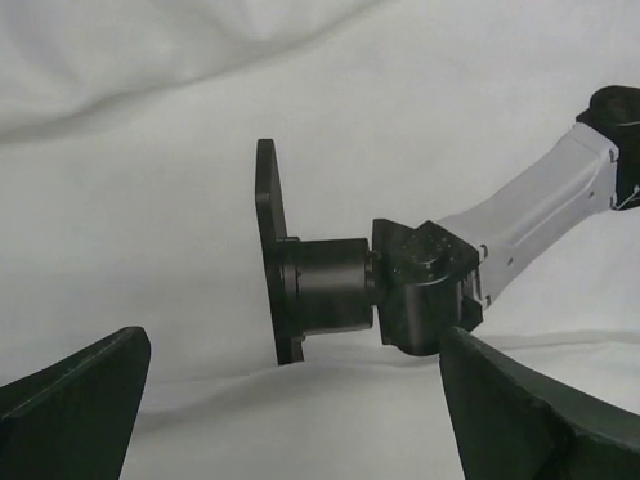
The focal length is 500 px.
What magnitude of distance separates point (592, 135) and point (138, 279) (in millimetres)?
222

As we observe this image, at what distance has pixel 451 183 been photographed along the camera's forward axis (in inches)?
8.88

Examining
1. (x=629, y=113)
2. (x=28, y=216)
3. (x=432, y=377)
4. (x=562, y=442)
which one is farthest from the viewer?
(x=629, y=113)

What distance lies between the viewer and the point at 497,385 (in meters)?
0.102

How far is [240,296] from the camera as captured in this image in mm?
198

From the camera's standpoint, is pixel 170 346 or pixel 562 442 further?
pixel 170 346

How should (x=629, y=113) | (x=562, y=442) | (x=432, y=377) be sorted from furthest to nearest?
1. (x=629, y=113)
2. (x=432, y=377)
3. (x=562, y=442)

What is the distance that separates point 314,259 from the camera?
20.6 cm

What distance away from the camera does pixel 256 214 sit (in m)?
0.200

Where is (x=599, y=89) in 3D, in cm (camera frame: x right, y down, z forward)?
(13.9, -7.5, 25.0)

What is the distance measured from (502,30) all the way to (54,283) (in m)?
0.219

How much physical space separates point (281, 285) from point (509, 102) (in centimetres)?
13.6

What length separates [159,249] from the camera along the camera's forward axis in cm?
18.9

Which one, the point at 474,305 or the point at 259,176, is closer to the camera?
the point at 259,176

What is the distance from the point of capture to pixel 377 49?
215mm

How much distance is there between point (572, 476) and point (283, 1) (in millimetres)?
192

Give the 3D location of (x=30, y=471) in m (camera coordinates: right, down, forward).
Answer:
(-0.050, 0.040, 0.085)

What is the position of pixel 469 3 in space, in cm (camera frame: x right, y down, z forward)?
(6.7, -10.7, 22.9)

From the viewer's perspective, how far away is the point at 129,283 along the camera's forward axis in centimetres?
18.6

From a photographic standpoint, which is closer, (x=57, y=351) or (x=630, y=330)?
(x=57, y=351)

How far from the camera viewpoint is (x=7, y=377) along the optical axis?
174 mm

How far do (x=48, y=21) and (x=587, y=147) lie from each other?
0.788 ft

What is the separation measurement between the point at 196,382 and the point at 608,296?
0.204m
